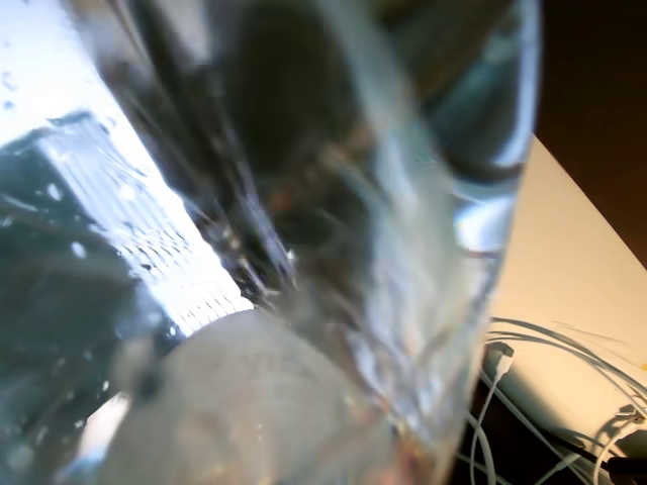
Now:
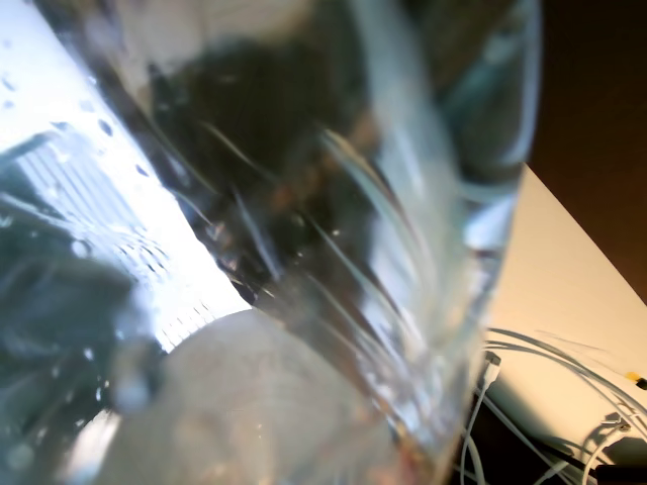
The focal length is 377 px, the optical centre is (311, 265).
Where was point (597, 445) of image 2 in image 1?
[610, 437]
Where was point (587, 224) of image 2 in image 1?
[608, 213]
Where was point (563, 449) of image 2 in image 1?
[575, 441]
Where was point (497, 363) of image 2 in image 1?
[510, 354]
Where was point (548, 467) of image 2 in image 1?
[559, 459]
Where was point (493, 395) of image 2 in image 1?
[505, 387]
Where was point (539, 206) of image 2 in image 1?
[558, 194]
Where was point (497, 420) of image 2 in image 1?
[508, 412]
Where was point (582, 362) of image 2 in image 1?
[598, 353]
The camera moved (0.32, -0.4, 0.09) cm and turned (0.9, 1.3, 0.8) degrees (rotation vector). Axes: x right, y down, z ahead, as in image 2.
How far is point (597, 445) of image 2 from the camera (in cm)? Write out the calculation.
In image 1: (610, 437)
Lens distortion: small
Corrected for the turn = (610, 437) rotated by (-0.9, -1.3, -0.8) degrees = (601, 437)
Parallax in y = 437 - 445 = -8 px, too small to triangulate
Depth by eye: about 25.2 cm
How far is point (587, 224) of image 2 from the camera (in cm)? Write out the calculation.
In image 1: (608, 213)
Lens distortion: too large to triangulate
Depth by eye: about 18.3 cm
